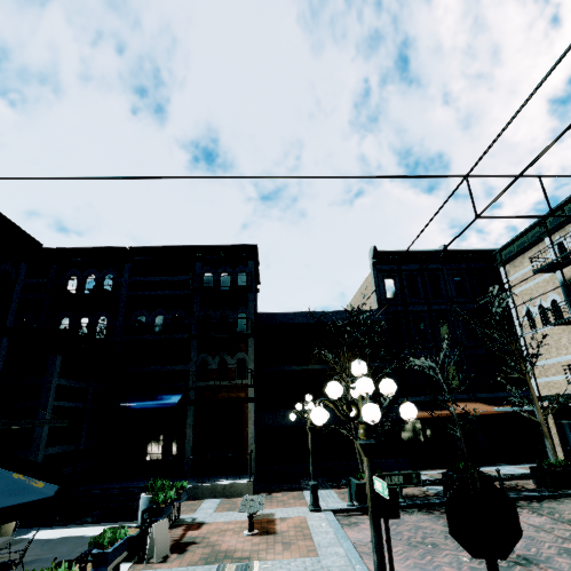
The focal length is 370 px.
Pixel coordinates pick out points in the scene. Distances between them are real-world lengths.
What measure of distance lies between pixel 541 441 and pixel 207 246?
2319 cm

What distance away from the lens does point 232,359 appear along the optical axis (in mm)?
19677

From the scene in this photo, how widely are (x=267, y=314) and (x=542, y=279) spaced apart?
604 inches

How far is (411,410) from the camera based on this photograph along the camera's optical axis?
16.7 feet

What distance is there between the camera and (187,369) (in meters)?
19.5

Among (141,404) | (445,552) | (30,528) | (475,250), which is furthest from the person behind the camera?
(475,250)

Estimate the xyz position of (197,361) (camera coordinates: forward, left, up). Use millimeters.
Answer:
(19604, 4619, -3950)

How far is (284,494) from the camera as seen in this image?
1560 centimetres

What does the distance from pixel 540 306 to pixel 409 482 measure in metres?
18.9

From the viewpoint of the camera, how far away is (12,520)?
534cm

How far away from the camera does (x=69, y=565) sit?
19.2ft

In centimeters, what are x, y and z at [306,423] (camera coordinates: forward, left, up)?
(2084, -118, -773)

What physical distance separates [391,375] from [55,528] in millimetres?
17739

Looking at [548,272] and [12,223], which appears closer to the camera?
[12,223]

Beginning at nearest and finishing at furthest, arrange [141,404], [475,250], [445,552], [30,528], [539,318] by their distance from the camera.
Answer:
1. [445,552]
2. [30,528]
3. [141,404]
4. [539,318]
5. [475,250]

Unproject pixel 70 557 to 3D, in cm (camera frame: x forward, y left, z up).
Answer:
(945, 528, -668)

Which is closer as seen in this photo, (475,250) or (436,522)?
(436,522)

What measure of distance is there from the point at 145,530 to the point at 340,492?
8.67 m

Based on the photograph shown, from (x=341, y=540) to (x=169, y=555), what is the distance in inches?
166

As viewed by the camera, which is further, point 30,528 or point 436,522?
point 30,528

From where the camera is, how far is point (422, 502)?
1284 cm

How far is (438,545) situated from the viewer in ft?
30.3

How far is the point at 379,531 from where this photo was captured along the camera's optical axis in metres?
4.70
